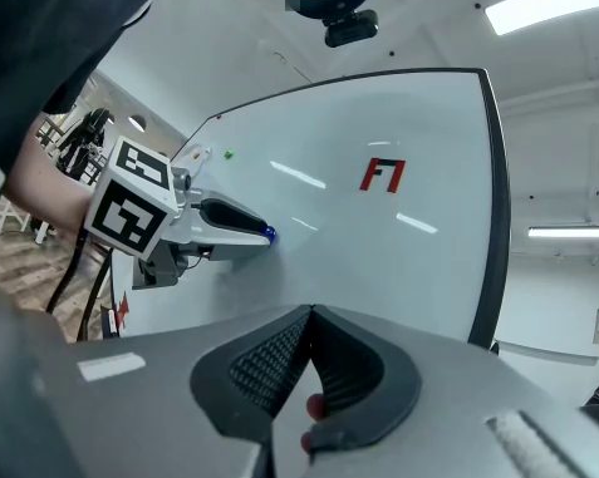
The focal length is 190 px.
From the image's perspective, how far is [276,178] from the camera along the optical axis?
328mm

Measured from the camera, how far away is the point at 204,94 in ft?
9.397

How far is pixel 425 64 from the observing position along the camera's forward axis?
1315mm

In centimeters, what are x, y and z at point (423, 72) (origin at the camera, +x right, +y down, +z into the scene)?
(26.7, -35.4, 26.2)

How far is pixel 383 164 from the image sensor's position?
228 mm

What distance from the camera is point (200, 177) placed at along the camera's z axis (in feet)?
1.692

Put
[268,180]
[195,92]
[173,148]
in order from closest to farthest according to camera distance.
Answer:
[268,180] < [195,92] < [173,148]

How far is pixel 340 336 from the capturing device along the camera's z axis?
0.086 metres

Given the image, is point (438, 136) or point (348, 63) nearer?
point (438, 136)

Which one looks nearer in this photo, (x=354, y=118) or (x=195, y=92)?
(x=354, y=118)

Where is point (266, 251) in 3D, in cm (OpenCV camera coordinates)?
(-4.6, 1.8, 26.7)

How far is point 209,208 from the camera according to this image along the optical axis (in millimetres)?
226

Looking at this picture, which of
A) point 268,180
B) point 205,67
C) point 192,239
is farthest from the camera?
point 205,67

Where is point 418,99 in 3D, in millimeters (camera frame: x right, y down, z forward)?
(209, -241, 240)

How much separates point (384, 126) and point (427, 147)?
87 millimetres

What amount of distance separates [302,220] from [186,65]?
4193mm

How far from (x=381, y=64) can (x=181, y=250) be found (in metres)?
2.780

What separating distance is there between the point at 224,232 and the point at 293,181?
0.492 feet

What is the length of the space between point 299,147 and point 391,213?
0.230 metres

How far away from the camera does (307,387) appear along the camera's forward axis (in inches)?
6.66

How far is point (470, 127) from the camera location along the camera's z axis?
17.7 centimetres

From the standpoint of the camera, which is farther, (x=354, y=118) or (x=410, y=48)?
(x=410, y=48)

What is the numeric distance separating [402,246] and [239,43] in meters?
3.642
